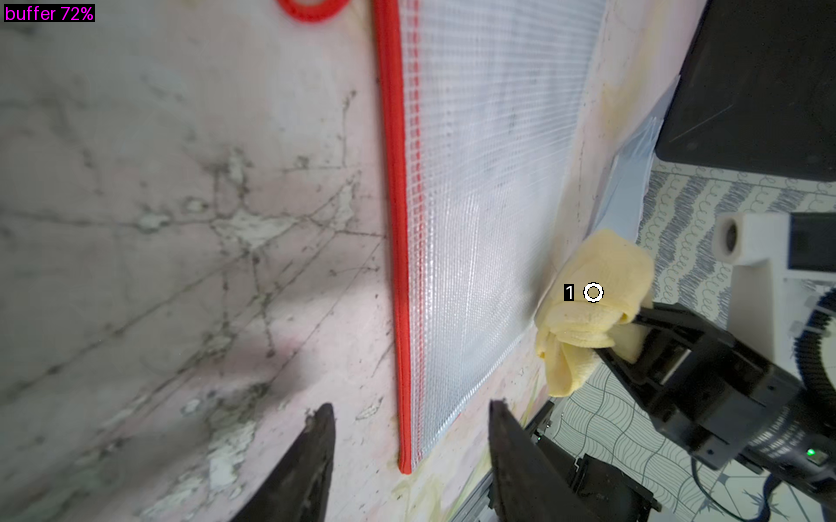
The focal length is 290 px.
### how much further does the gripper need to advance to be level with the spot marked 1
9.6 centimetres

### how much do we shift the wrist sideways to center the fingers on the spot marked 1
11.8 centimetres right

